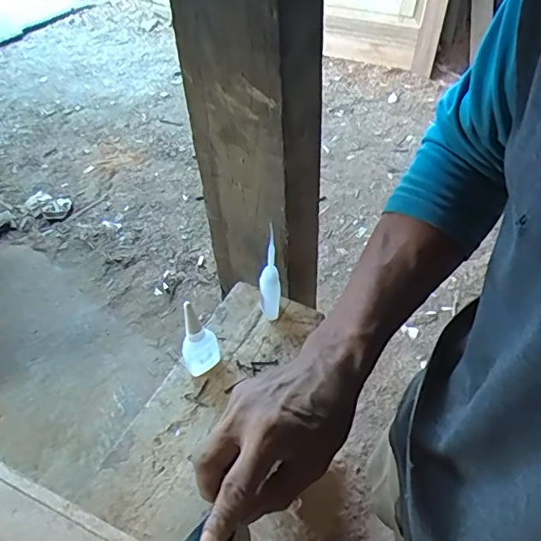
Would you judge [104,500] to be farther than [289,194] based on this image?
No

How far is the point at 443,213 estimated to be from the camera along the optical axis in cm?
42.0

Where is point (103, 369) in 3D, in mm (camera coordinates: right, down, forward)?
(-489, 289, 1528)

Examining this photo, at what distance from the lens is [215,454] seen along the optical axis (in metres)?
0.365

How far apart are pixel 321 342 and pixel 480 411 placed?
0.139 m

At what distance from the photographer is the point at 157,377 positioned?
149.2 centimetres

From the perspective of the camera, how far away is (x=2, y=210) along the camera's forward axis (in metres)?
2.125

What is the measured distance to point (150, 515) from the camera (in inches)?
16.63

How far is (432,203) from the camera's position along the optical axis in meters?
0.422

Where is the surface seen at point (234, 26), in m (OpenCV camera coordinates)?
(-0.031, -0.213, 0.458)

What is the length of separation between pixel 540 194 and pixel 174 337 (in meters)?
1.383

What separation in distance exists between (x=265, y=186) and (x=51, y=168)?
2.066 metres

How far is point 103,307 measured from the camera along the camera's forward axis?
1.706 metres

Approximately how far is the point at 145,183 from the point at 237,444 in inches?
74.63

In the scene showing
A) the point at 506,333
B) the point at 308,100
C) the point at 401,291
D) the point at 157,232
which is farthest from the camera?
the point at 157,232

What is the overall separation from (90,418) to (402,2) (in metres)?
2.375

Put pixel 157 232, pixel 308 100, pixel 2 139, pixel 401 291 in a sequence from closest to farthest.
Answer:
pixel 401 291 → pixel 308 100 → pixel 157 232 → pixel 2 139

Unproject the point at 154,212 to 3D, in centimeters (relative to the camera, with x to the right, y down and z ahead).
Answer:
(-43.8, -21.8, 197.6)

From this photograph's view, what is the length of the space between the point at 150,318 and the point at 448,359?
1341mm

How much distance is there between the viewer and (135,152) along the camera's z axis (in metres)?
2.323

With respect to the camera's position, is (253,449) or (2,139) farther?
(2,139)

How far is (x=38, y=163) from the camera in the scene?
2.385 meters

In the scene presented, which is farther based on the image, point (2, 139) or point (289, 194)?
point (2, 139)
